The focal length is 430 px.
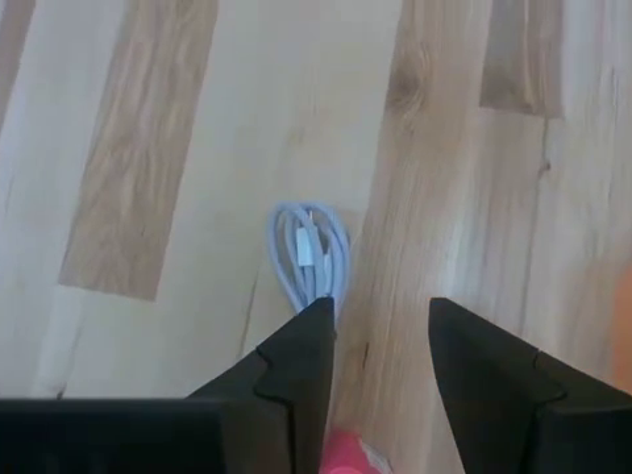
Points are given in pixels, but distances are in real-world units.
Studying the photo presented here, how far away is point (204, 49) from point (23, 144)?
0.316 ft

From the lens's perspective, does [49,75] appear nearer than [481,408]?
No

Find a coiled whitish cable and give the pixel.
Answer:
[311,257]

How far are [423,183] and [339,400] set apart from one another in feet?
0.341

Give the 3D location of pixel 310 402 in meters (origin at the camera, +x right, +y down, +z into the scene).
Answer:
(-0.001, 0.028, 0.072)

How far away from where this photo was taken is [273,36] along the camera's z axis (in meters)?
0.208

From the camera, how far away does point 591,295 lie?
7.25 inches

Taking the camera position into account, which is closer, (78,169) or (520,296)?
(520,296)

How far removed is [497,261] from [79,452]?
7.17 inches

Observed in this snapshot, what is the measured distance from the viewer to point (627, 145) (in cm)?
19.1

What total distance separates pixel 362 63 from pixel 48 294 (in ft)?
0.589

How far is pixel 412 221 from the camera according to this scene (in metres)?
0.194

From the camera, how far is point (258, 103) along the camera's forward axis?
0.205 metres

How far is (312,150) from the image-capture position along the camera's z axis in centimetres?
20.0

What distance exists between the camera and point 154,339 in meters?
0.195

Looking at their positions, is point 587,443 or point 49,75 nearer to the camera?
point 587,443

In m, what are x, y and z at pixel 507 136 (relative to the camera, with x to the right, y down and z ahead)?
(0.089, -0.047, 0.195)

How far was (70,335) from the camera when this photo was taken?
7.80 inches
